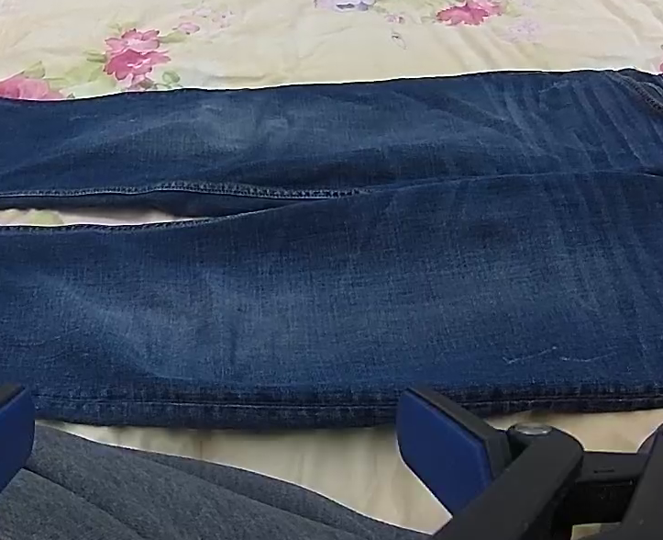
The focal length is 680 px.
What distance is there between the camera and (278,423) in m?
0.38

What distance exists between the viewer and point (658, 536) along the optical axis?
0.230 feet

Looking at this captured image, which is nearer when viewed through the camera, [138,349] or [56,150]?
[138,349]

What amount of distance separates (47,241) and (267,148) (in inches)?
8.14

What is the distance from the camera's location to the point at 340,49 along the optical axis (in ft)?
2.44

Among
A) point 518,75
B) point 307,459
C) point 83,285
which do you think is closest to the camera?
point 307,459

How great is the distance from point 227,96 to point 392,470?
41.1 cm

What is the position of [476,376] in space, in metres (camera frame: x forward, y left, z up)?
(0.395, -0.086, -0.062)

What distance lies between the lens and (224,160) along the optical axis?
570 millimetres

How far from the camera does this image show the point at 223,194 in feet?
1.75

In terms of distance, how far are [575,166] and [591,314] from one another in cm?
18.2

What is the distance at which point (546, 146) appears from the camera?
591 millimetres

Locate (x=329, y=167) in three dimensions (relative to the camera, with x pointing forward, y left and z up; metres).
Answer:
(0.552, 0.001, 0.082)

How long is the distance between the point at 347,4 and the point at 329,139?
336mm

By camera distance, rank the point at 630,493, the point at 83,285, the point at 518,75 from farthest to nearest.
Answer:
the point at 518,75 > the point at 83,285 > the point at 630,493

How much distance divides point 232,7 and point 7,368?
0.61 m

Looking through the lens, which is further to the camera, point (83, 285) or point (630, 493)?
point (83, 285)

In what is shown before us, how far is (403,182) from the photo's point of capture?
0.56m

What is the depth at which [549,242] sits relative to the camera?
0.48m

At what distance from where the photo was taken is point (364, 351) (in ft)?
1.39

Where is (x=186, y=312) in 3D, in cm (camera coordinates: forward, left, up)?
(44.0, 9.4, -2.8)

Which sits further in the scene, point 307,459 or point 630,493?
point 307,459

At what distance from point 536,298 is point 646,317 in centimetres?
7.9
